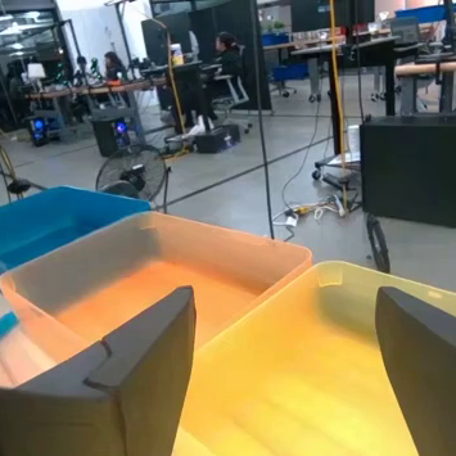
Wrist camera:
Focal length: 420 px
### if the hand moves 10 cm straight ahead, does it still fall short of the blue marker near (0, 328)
Yes.

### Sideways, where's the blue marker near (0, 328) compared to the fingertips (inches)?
10.6 in left.

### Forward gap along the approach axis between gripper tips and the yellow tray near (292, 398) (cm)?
14.2 cm.

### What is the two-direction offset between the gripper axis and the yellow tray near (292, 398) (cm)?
2.0 cm right, 16.0 cm down.

